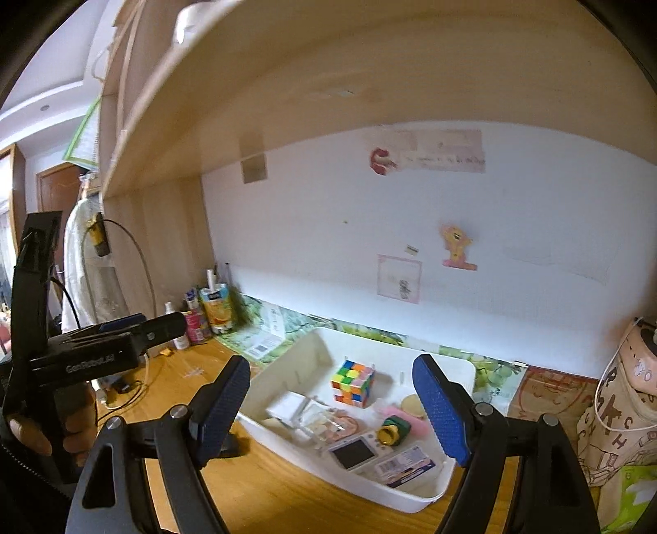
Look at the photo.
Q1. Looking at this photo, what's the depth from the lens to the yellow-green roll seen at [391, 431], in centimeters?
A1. 30.8 cm

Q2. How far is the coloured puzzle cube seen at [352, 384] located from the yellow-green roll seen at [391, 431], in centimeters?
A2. 10.4 cm

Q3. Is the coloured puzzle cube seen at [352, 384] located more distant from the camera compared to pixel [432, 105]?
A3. yep

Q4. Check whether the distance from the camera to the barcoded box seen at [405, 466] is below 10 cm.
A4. nope

